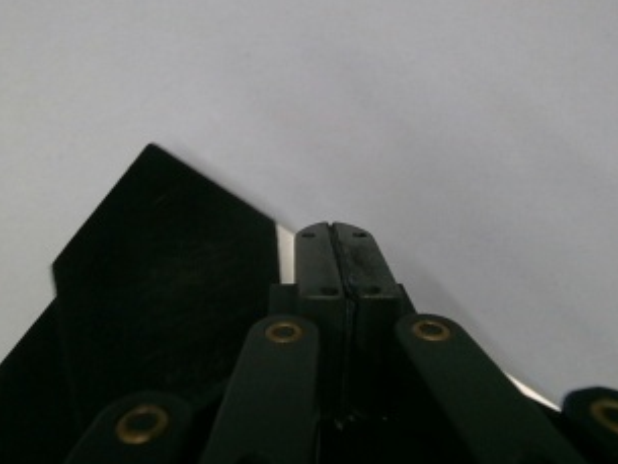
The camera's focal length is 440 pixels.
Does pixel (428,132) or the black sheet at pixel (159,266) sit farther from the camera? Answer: Pixel (428,132)
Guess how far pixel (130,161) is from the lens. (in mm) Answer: About 149 millimeters
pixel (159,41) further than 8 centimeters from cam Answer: Yes
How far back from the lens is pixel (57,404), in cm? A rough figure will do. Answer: About 11 centimeters
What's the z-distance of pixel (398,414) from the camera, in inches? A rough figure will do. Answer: About 3 inches
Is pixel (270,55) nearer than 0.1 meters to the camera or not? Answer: No
